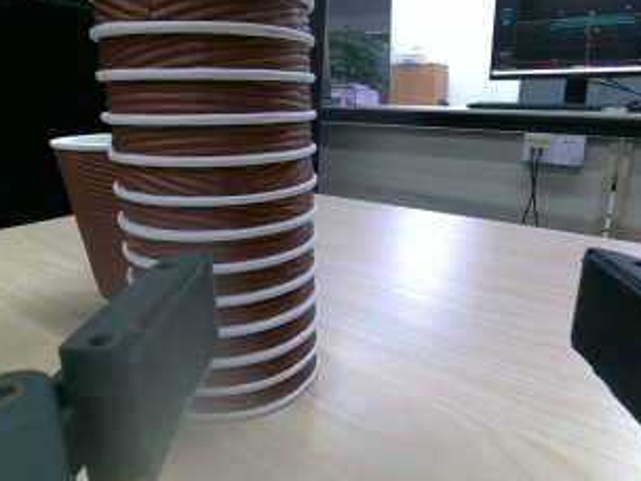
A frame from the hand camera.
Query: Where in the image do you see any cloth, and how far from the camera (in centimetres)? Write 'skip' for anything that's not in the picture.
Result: skip
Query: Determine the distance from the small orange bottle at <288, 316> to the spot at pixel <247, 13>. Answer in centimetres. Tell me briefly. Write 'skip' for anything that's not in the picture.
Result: skip
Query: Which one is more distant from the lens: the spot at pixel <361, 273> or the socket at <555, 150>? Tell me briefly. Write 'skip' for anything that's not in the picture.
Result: That would be the socket at <555, 150>.
